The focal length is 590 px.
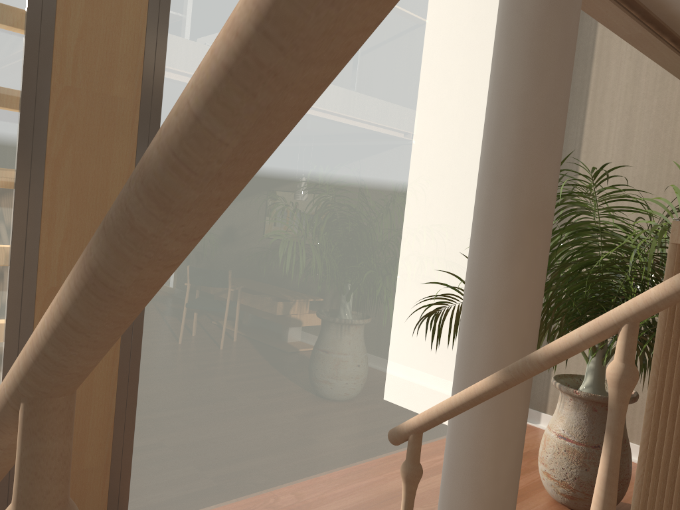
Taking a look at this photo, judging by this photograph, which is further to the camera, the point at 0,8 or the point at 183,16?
the point at 183,16

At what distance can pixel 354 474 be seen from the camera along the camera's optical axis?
3.62 m

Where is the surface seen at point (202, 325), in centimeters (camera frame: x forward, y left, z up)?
(288, 67, -35)

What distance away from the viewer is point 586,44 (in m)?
4.73

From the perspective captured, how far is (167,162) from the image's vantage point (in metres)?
0.22

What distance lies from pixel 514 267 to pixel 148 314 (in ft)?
5.94

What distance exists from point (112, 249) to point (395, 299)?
363cm

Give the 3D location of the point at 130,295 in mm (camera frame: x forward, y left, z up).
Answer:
(275, 98, -19)

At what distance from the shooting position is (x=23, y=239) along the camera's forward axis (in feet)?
7.47

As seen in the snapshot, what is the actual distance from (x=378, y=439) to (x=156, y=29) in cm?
279

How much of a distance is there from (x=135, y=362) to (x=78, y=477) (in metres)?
0.53

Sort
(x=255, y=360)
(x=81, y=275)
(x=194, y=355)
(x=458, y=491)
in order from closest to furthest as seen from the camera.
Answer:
(x=81, y=275), (x=458, y=491), (x=194, y=355), (x=255, y=360)

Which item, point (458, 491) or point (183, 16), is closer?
point (458, 491)

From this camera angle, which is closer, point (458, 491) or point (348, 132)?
point (458, 491)

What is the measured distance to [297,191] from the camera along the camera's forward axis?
3.18 metres

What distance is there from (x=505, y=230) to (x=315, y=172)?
6.32ft

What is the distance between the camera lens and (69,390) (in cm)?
35

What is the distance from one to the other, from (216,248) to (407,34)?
1.83 m

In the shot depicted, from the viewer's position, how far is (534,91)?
55.9 inches

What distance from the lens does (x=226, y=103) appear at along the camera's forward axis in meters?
0.20

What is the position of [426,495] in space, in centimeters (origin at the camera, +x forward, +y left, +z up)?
(345, -51, -141)

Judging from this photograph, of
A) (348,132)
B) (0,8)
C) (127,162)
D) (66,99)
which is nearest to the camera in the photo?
(0,8)

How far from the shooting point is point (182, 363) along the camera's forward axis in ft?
9.30
